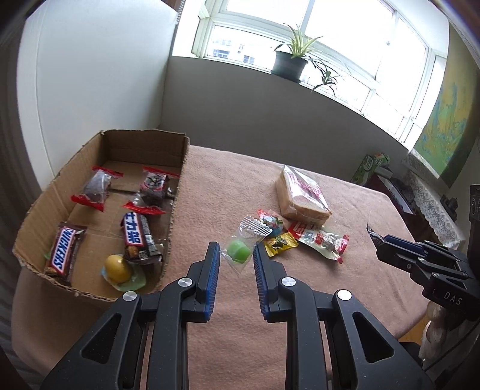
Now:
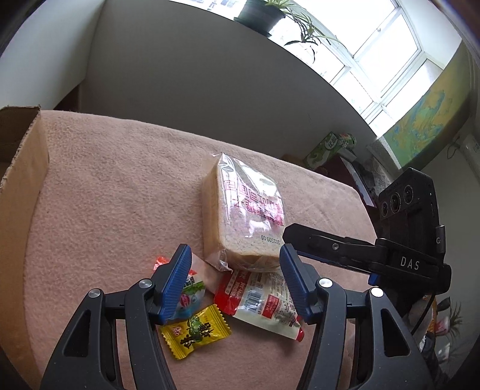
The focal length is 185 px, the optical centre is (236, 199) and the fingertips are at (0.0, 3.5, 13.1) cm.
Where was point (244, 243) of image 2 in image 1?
[301, 202]
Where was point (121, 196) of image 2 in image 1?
[234, 186]
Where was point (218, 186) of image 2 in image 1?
[285, 179]
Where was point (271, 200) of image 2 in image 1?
[314, 187]
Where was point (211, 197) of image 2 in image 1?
[281, 185]
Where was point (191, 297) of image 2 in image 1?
[277, 225]
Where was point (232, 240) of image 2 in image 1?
[295, 200]
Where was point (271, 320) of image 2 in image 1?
[320, 246]
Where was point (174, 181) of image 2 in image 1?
[260, 182]
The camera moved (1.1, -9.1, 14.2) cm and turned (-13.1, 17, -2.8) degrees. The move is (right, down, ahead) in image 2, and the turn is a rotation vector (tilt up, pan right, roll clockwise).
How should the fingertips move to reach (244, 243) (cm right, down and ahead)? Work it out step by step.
Match in image 1: (301, 202)
Lens distortion: small
With the camera's turn undone = (301, 202) rotated by (13.1, -17, 2.8) degrees = (245, 162)
Shift in y = 162 - 243 = -81 px
Pixels from centre = 162 - 199 = -37 px
Depth = (focal length * move down - pixels from centre * move ahead) / shift = (185 * (-9.1) - (-37) * 14.2) / (-81) = (-1683.5 - (-525.4)) / (-81) = -1158.1 / (-81) = 14.3 cm
Right of the camera = (x - centre x) * depth / focal length = (244 - 236) * 14.3 / 185 = 0.6 cm
Down from the camera = (y - centre y) * depth / focal length = (243 - 199) * 14.3 / 185 = 3.4 cm
Offset = (right, down, depth) - fingertips = (0.6, 3.4, 14.3) - (0.0, 3.5, 13.1) = (0.6, -0.1, 1.2) cm
Between the fingers? maybe
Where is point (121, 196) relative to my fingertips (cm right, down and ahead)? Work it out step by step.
Match in image 1: (234, 186)
Lens distortion: noticeable, but triangulation still works here
With the camera's turn undone = (234, 186) rotated by (13.1, -17, 2.8) degrees = (177, 138)
Shift in y = 138 - 196 = -58 px
Pixels from centre = 138 - 199 = -61 px
Depth = (focal length * move down - pixels from centre * move ahead) / shift = (185 * (-9.1) - (-61) * 14.2) / (-58) = (-1683.5 - (-866.2)) / (-58) = -817.3 / (-58) = 14.1 cm
Right of the camera: about -10.2 cm
Down from the camera: about -0.2 cm
Offset = (right, down, depth) - fingertips = (-10.2, -0.2, 14.1) - (0.0, 3.5, 13.1) = (-10.2, -3.7, 1.0) cm
Between the fingers? no
